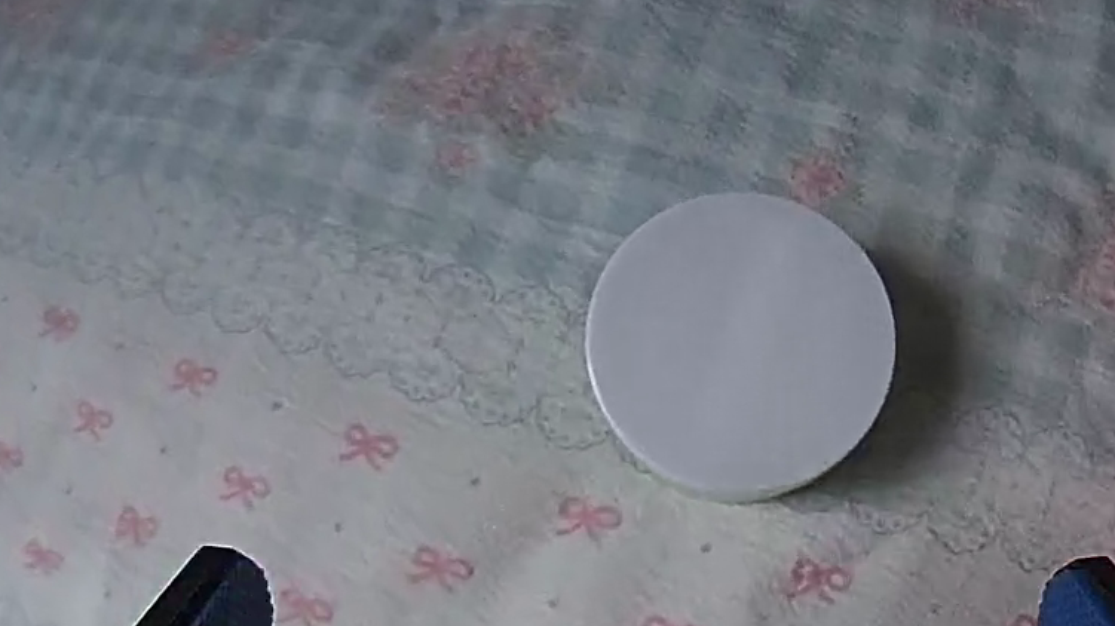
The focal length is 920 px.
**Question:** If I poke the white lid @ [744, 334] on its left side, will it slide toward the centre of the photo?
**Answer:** No

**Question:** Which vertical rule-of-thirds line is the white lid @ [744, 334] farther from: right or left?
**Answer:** Left

